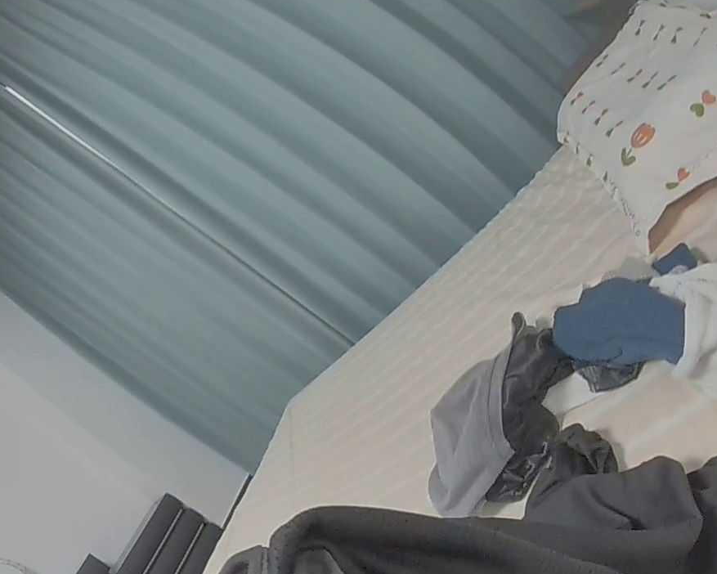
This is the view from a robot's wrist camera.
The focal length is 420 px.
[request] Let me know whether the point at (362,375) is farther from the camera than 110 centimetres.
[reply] Yes
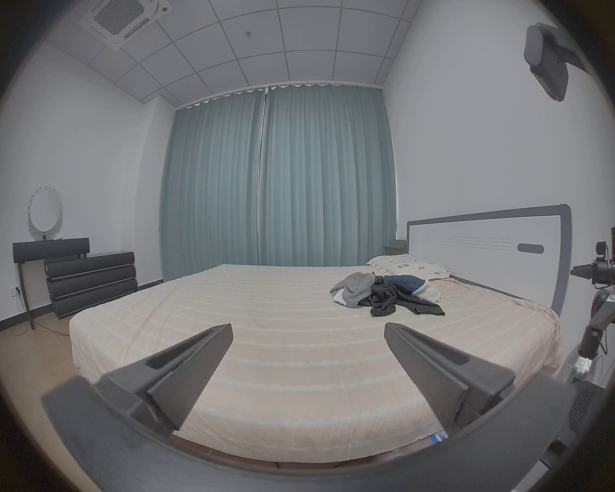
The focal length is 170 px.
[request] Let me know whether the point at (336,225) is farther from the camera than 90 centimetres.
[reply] Yes
